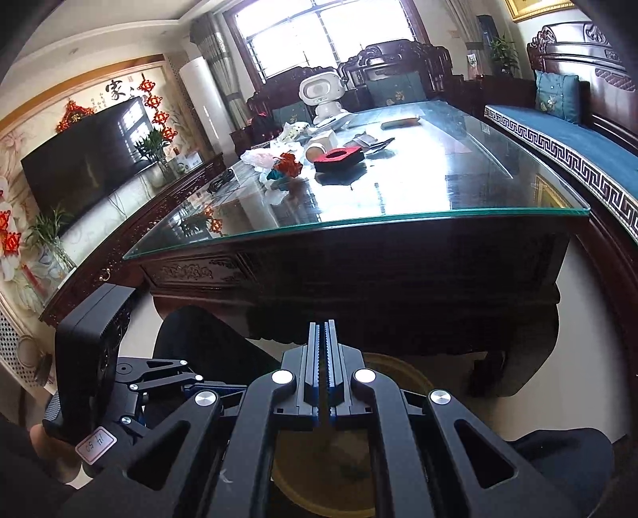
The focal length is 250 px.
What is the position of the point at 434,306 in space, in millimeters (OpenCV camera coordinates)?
(159, 52, 304)

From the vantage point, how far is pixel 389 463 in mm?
43

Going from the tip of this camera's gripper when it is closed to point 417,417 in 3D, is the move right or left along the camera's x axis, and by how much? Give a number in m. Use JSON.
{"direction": "right", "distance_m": 0.031}

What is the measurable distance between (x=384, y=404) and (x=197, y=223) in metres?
0.50

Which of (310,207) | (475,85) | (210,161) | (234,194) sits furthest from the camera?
(210,161)

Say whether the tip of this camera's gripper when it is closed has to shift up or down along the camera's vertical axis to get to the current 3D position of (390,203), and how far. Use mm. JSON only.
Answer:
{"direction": "up", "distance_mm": 109}

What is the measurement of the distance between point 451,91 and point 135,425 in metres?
2.14

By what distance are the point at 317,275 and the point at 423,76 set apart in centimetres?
236.1

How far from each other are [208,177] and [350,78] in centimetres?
168.9

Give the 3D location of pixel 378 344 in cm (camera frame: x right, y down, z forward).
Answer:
(10.0, 12.7, 38.2)

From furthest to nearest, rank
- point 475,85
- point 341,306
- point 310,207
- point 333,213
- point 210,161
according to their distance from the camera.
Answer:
point 210,161
point 475,85
point 341,306
point 310,207
point 333,213

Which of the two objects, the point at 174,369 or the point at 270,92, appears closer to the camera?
the point at 174,369

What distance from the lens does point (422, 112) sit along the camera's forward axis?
730 mm

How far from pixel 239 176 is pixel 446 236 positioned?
0.62m

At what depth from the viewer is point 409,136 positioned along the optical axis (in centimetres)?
47.5

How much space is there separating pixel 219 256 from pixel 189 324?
12.8 centimetres

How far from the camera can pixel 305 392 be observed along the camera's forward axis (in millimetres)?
78

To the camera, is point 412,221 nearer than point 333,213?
Yes

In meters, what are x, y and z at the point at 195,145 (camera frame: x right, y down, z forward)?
(-1.462, -1.464, 2.391)

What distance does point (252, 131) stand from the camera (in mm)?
2080

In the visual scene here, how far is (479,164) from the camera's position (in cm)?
27.2

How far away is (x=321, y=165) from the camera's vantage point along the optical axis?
0.39m

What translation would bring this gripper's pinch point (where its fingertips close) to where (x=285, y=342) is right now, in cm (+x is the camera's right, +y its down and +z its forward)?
(-6.6, 11.2, 34.1)

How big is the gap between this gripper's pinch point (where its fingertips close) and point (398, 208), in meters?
0.17

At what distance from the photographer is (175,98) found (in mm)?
2018

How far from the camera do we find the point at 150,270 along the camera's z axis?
549 millimetres

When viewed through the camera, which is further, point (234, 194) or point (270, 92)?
point (270, 92)
